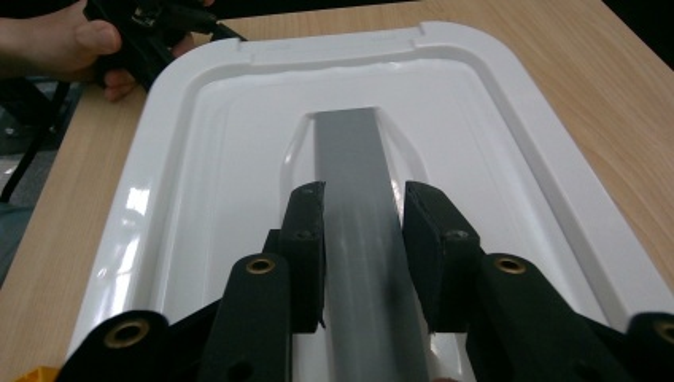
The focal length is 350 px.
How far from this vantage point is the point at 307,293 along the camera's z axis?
0.076 m

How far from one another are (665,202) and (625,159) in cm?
4.3

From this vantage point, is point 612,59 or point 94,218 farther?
point 612,59

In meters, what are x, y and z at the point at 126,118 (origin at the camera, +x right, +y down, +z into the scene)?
(-0.203, -0.070, 0.332)

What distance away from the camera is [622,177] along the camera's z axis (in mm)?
277

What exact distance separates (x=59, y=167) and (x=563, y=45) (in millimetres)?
516

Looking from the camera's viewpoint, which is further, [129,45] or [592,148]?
[592,148]

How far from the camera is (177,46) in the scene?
1.076 ft

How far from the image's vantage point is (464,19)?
15.97 inches

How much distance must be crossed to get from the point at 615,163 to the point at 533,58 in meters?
0.143

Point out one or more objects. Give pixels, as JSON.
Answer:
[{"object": "grey strip handle", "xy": [355, 150]}]

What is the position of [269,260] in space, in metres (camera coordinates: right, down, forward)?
(-0.013, 0.014, 0.070)

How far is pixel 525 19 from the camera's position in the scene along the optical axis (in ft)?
1.322

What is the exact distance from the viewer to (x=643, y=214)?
0.258m

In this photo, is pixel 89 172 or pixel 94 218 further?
pixel 89 172

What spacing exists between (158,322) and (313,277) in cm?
3.1

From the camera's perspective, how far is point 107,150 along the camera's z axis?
31.1 cm

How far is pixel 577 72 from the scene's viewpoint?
0.348m
